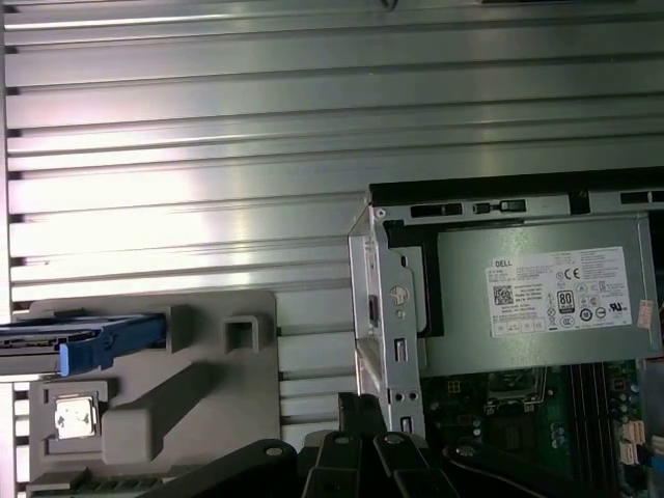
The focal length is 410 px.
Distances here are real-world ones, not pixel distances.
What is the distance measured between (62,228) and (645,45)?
0.579 meters

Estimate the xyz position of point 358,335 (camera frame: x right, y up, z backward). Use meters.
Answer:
(0.023, -0.071, -0.362)

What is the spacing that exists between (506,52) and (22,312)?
51.1 cm

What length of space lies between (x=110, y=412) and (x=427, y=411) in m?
0.243

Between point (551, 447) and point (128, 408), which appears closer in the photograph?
point (128, 408)

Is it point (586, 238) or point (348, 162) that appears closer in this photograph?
point (586, 238)

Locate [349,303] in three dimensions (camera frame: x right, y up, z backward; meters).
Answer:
(0.015, -0.044, -0.373)

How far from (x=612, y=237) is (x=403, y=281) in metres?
0.121

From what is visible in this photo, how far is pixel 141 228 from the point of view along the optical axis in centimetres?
37.2

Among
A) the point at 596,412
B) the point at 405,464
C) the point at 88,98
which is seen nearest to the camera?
the point at 405,464

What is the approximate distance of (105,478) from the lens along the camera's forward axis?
34.8 centimetres

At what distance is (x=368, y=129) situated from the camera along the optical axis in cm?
38.3

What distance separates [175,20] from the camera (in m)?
0.384

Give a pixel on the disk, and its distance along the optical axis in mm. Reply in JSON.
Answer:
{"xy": [82, 342], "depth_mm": 212}

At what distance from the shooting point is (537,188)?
0.211 m

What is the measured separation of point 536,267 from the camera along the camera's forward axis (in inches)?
8.63

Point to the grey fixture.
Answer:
(188, 415)

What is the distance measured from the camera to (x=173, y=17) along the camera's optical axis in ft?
1.260

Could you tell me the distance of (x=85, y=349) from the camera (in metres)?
0.214
